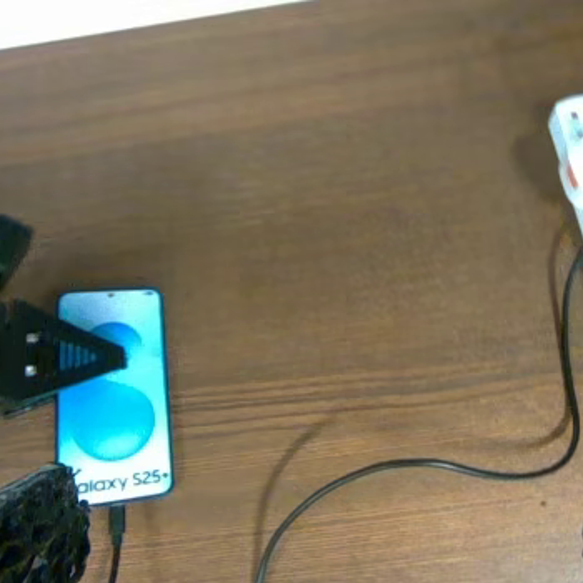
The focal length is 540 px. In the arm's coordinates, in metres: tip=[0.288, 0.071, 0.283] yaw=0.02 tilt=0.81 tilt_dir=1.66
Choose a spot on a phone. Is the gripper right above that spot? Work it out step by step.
Phone: at (115, 427)
Going straight down, the gripper lands at: (373, 510)
Error right in the picture ~ -0.178 m
Error up in the picture ~ 0.053 m
Picture right, in the arm's axes = (cos(yaw), sin(yaw)) = (cos(0.02), sin(0.02)) = (1.000, 0.020)
Picture up, in the arm's axes = (-sin(yaw), cos(yaw)) = (-0.020, 1.000)
Move = error right * picture right + error up * picture up = -0.178 * (1.000, 0.020) + 0.053 * (-0.020, 1.000) = (-0.179, 0.049) m
Target = tip + move = (0.288, 0.071) + (-0.179, 0.049) = (0.109, 0.120) m
Distance to move = sqrt((-0.179)**2 + 0.049**2) = 0.186 m
Lined up (within 0.02 m)? 0.186 >= 0.02, so no
